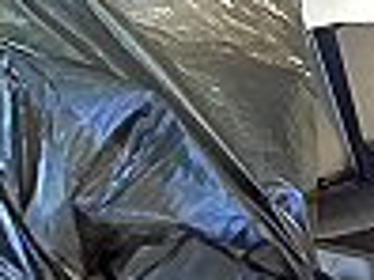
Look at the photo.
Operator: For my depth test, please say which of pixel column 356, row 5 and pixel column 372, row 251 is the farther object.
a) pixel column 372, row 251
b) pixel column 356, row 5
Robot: b
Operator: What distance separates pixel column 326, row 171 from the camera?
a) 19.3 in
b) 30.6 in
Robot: a
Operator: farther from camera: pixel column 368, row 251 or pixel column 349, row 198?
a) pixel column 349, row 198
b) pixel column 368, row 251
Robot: a
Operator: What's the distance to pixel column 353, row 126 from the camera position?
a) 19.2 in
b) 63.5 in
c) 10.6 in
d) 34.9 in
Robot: a
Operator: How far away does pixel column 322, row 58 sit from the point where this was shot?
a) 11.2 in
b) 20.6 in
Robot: b
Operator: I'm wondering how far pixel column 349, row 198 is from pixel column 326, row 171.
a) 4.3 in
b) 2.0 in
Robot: a
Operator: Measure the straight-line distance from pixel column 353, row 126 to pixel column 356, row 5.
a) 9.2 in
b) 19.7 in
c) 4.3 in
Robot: b
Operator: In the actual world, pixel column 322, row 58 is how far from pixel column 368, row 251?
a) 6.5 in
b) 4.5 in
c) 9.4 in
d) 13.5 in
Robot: d
